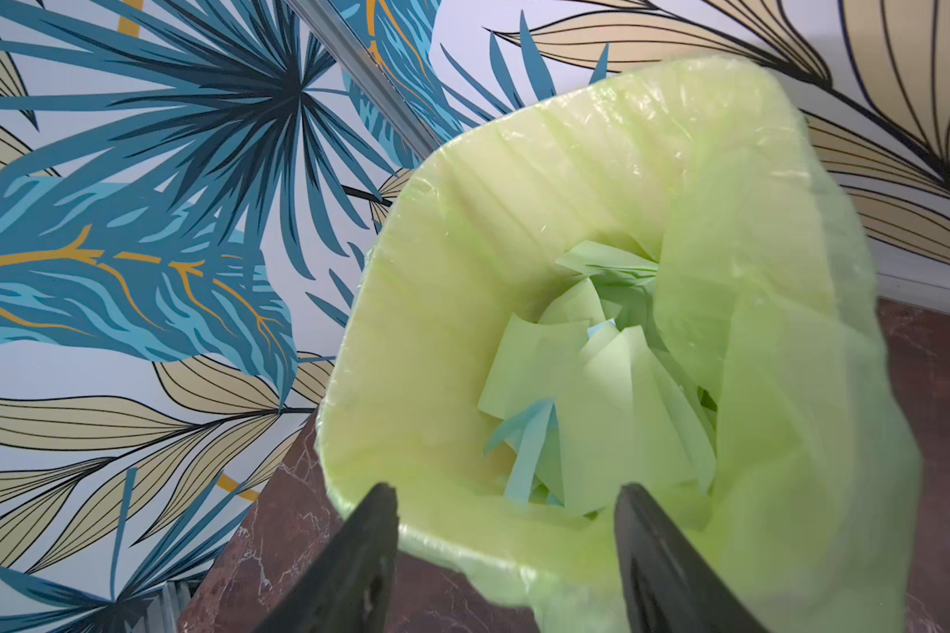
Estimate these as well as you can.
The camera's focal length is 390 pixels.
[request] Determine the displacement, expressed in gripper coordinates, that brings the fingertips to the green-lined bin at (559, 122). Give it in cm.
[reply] Move 3.0cm to the right, 6.4cm up and 17.7cm forward.
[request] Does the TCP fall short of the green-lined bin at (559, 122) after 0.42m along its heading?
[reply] no
